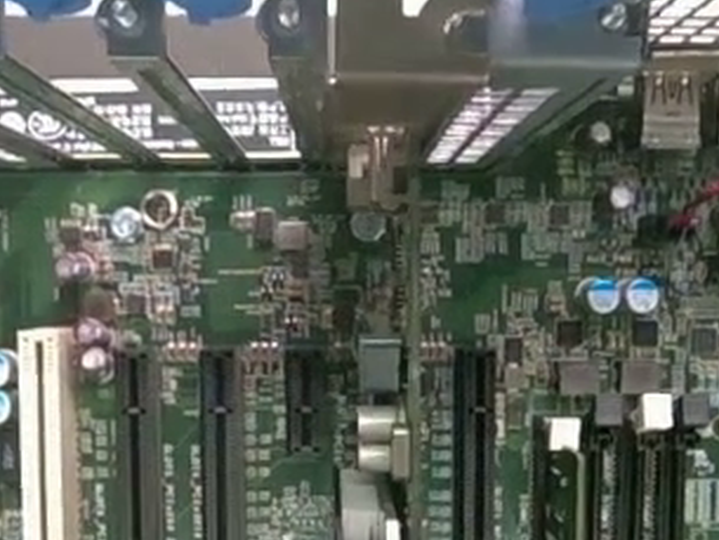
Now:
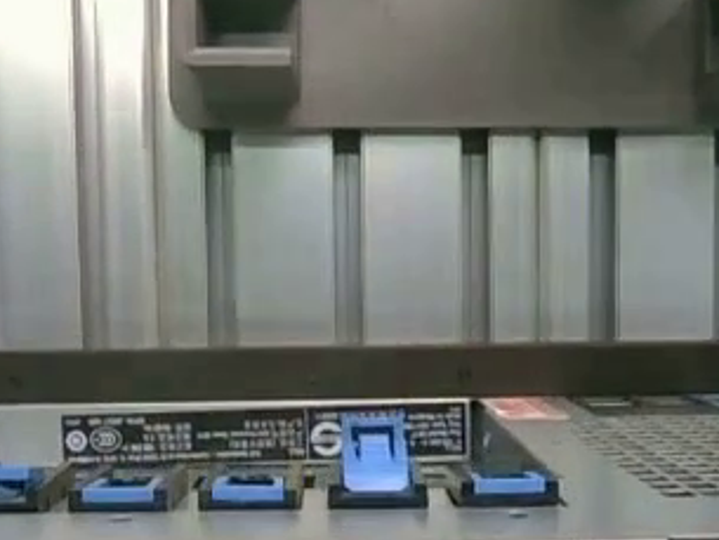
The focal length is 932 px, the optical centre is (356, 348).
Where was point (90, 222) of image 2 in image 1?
out of view
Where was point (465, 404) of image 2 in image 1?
hidden
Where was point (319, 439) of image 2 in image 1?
hidden
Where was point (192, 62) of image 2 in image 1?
out of view
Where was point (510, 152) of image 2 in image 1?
out of view
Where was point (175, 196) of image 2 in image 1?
out of view
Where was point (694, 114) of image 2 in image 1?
out of view
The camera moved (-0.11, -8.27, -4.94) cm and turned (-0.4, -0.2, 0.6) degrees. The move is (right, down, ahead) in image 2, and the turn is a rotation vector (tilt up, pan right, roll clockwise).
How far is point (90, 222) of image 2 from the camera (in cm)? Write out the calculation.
Match in image 1: out of view, so can't triangulate
Depth by eye: about 28.6 cm
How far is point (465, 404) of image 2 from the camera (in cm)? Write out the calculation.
Match in image 1: hidden, so can't triangulate
Depth by eye: about 27.5 cm
